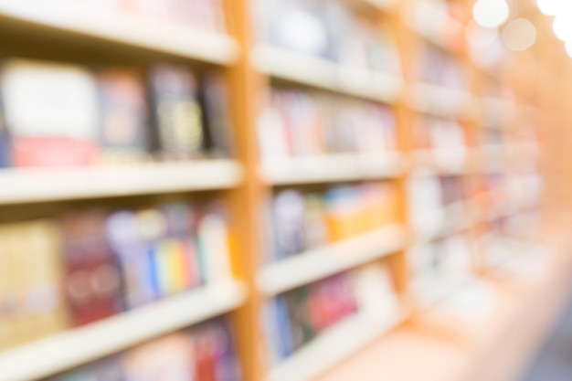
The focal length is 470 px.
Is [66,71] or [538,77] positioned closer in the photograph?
[66,71]

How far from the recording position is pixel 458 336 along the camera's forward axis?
6.76 feet

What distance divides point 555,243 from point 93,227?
3927 millimetres

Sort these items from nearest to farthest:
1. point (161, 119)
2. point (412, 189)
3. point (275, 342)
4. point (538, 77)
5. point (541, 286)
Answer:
point (161, 119) < point (275, 342) < point (412, 189) < point (541, 286) < point (538, 77)

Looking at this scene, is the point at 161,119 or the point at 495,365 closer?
the point at 161,119

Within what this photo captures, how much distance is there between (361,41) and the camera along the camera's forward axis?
1.97 metres

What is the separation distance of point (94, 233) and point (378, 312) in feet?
4.43

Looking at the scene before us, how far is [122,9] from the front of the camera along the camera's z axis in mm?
1051

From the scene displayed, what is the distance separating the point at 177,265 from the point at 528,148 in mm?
3884

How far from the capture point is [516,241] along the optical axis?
3.59m

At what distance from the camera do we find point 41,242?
0.93 m

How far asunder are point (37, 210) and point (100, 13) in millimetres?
527

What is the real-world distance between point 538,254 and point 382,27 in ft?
7.71

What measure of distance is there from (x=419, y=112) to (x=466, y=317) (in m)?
1.03

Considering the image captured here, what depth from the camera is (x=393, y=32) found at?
84.7 inches

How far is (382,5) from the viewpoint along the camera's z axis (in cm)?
202

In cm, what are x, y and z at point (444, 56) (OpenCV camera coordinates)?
(94, -80, 281)

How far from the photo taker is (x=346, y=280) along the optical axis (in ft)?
6.26

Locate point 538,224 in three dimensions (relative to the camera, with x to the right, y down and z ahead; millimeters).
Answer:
(2350, 315, 4387)

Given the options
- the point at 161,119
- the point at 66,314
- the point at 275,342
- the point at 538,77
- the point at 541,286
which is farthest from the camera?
the point at 538,77

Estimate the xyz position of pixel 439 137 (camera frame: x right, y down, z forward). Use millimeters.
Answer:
(853, -295, 2627)

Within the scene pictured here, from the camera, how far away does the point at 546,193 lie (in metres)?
4.79

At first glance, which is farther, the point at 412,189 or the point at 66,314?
the point at 412,189
